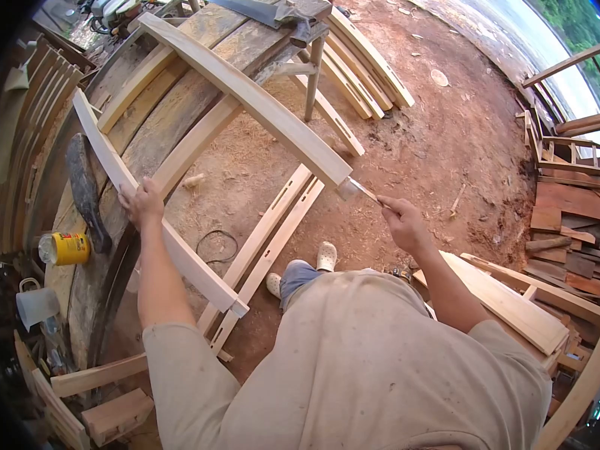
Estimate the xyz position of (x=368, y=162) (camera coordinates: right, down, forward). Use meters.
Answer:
(0.419, -0.390, 1.349)

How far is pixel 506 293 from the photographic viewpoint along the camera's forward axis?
75.2 centimetres

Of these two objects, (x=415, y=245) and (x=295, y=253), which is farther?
(x=295, y=253)

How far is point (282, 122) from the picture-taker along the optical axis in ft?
1.444

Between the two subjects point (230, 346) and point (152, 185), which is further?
point (230, 346)

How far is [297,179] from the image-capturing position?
127.7 cm

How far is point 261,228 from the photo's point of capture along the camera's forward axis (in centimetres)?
126.3

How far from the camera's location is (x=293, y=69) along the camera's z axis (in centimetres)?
65.5

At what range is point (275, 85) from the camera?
1325mm

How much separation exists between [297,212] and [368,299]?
934 millimetres

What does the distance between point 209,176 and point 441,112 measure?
1682mm

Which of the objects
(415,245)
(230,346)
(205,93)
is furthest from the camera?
(230,346)

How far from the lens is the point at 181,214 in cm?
130.9

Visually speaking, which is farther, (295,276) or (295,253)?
(295,253)

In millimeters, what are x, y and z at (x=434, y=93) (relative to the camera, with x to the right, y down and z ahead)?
(1008, -1017, 1326)

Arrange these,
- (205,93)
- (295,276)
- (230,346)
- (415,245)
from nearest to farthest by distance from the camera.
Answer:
(415,245) < (205,93) < (295,276) < (230,346)

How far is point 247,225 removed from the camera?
1.332 m

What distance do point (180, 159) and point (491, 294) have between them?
4.174 ft

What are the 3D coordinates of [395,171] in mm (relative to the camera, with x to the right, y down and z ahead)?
(602, -342, 1348)

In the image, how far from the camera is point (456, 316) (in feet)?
1.192

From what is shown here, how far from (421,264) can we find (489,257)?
157.4cm

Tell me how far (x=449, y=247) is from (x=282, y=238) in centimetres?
111.5

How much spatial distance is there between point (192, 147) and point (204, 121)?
0.067 meters
